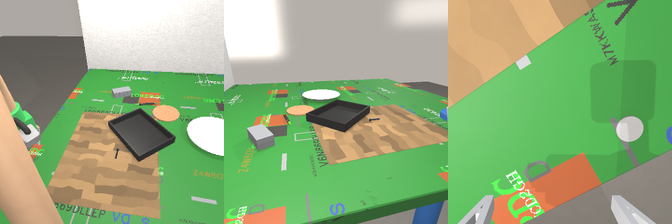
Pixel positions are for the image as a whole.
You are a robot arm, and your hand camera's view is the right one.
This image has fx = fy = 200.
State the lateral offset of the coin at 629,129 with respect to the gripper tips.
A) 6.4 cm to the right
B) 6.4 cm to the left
A) 6.4 cm to the right
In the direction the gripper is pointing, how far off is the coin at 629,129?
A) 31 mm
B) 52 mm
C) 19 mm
B) 52 mm
